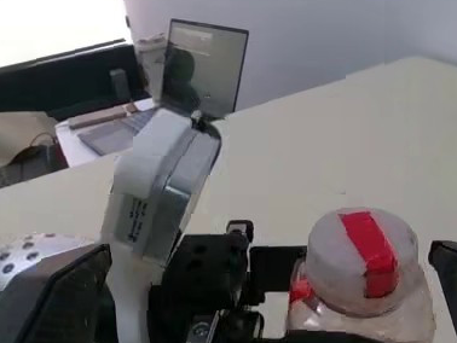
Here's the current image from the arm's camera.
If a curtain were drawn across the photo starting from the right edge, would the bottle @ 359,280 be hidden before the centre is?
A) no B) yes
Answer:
B
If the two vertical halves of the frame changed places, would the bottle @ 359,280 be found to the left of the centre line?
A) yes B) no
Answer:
A
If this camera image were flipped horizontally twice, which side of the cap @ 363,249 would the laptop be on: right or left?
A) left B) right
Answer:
A
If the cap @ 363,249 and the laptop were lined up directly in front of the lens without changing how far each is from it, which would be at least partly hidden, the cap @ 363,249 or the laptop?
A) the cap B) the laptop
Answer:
B
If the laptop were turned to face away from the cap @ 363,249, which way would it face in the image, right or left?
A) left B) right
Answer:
A
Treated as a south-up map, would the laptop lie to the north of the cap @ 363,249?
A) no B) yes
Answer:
A
